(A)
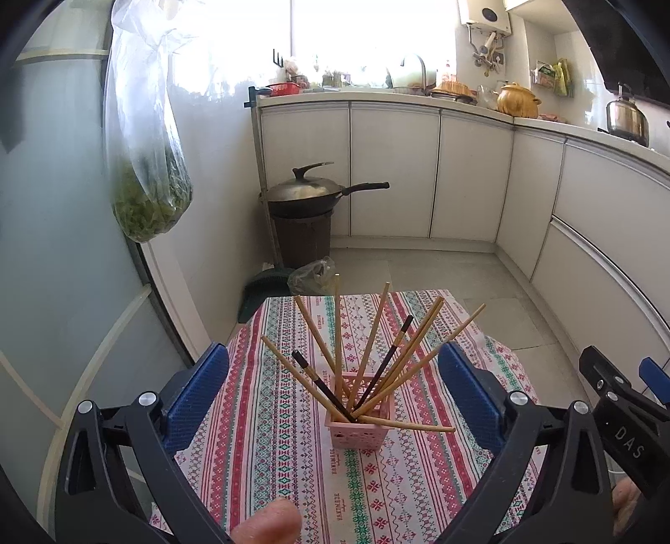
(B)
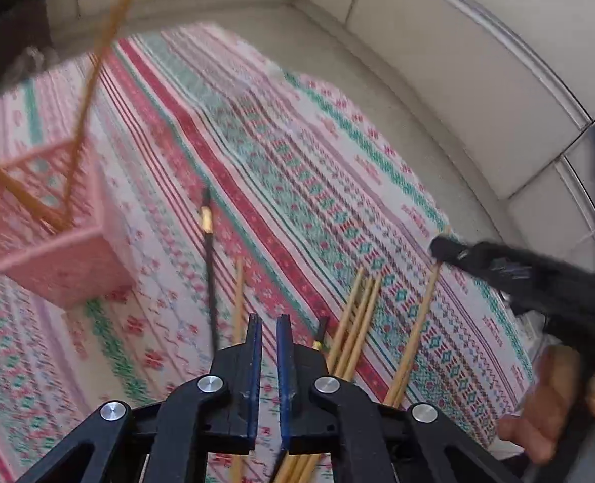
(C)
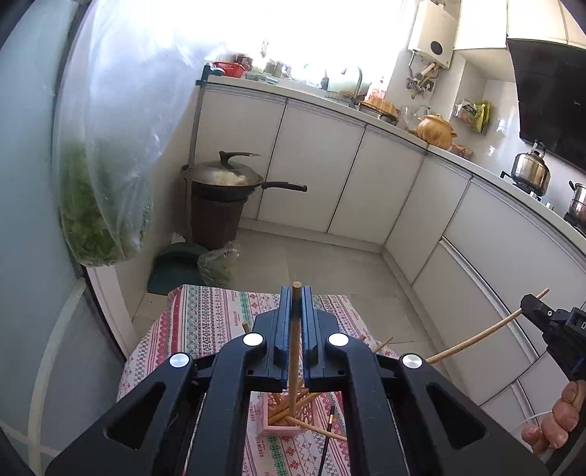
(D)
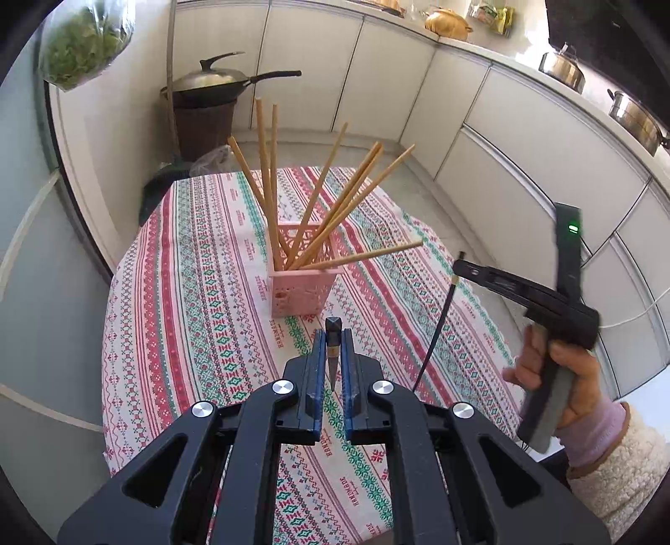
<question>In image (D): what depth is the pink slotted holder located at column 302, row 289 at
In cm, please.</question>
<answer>28.7</answer>
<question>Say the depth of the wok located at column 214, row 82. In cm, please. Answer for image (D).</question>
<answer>59.5</answer>
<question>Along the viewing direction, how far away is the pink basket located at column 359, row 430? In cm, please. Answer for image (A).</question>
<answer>25.5</answer>
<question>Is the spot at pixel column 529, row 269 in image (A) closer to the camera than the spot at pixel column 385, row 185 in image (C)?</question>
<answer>Yep.</answer>
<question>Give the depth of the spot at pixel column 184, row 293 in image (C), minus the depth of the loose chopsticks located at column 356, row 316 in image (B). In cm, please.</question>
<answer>28.3</answer>
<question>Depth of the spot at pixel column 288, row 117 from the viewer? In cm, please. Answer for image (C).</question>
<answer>99.3</answer>
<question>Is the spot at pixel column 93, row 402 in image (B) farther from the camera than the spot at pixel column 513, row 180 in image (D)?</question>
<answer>Nope.</answer>
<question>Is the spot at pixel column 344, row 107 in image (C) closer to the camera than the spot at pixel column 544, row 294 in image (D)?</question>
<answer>Nope.</answer>
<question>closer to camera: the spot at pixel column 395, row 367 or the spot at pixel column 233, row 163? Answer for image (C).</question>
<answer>spot at pixel column 395, row 367</answer>
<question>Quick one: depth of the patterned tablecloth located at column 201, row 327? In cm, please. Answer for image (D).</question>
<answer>29.4</answer>
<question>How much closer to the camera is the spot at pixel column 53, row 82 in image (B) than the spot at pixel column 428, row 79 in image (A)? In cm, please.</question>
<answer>87.6</answer>
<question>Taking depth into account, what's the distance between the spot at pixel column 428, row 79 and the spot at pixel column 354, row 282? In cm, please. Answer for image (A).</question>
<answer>129.7</answer>
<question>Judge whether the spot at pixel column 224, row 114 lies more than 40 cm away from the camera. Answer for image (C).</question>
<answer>Yep.</answer>
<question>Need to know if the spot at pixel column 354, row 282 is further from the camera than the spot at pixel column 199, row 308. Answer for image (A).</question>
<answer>Yep.</answer>
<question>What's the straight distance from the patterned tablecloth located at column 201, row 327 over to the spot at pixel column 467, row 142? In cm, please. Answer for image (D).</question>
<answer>110.3</answer>
